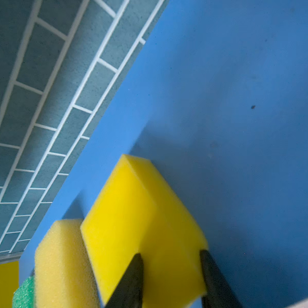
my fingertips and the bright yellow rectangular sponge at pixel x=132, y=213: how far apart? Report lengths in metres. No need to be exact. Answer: 0.03
